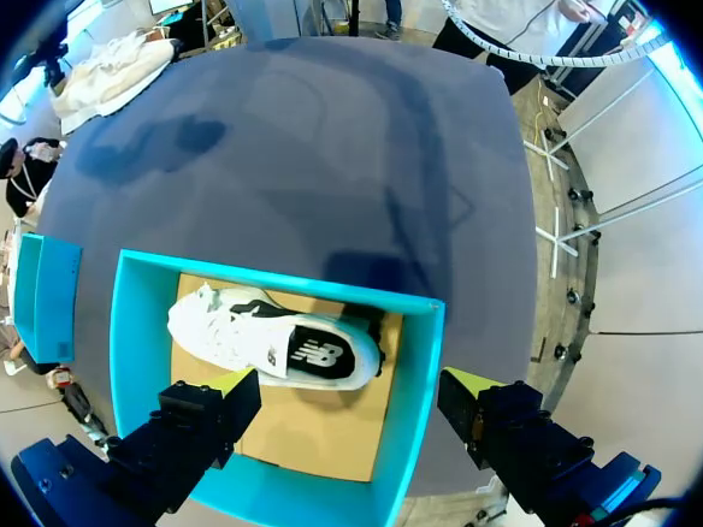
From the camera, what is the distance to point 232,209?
375 mm

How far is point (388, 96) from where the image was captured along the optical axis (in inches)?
16.55

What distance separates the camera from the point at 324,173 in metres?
0.385

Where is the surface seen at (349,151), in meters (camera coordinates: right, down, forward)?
(-0.003, -0.187, 0.394)

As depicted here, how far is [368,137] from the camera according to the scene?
0.399m

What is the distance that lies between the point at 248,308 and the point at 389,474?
0.264 metres

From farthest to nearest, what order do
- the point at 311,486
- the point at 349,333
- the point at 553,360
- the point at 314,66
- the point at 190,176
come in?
the point at 553,360 → the point at 314,66 → the point at 190,176 → the point at 311,486 → the point at 349,333

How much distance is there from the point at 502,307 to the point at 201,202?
528mm

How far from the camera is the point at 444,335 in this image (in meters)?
0.340

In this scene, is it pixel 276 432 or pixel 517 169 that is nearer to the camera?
pixel 276 432

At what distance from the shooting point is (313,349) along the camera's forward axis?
29.2 cm

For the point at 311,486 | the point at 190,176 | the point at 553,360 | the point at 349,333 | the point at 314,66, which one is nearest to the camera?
the point at 349,333

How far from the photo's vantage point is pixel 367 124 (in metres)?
0.405

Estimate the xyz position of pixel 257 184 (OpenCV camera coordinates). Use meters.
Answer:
(-0.154, -0.130, 0.383)

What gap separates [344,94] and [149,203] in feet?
1.453

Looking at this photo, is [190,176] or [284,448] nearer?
[284,448]

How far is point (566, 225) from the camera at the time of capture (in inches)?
46.62

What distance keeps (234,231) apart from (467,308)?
37.5 centimetres

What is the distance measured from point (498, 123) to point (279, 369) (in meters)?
0.590

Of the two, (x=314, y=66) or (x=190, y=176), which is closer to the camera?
(x=190, y=176)

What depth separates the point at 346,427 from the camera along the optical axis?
0.310 m

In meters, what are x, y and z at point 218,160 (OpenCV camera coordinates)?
(-0.242, -0.191, 0.394)

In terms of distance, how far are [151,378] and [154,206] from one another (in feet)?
1.043
